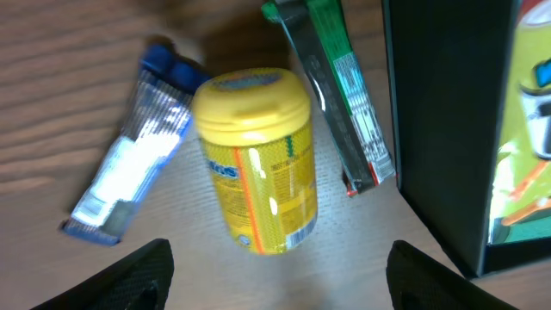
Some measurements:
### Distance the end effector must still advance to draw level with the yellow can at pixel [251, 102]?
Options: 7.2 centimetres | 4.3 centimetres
4.3 centimetres

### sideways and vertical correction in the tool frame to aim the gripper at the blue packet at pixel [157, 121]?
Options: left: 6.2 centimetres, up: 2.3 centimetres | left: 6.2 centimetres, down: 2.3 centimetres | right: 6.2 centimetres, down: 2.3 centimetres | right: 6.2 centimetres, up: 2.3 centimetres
left: 6.2 centimetres, up: 2.3 centimetres

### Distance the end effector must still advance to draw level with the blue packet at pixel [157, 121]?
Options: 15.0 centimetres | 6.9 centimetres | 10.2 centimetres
6.9 centimetres

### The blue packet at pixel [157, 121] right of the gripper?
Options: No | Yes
No

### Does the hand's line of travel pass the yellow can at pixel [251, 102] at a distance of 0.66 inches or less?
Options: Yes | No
No

